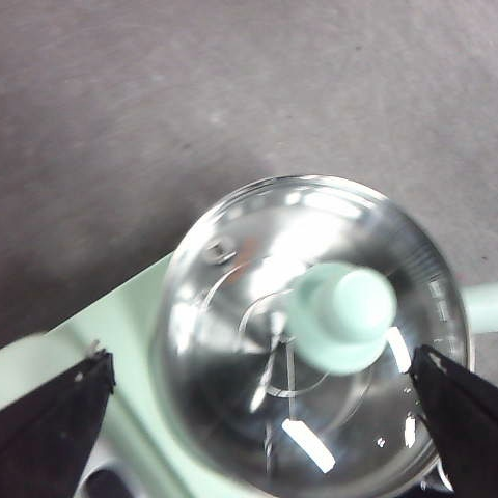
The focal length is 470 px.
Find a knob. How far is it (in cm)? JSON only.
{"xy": [341, 314], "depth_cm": 18.7}
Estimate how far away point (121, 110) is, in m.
0.401
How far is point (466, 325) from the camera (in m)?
0.239
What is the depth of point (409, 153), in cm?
46.5
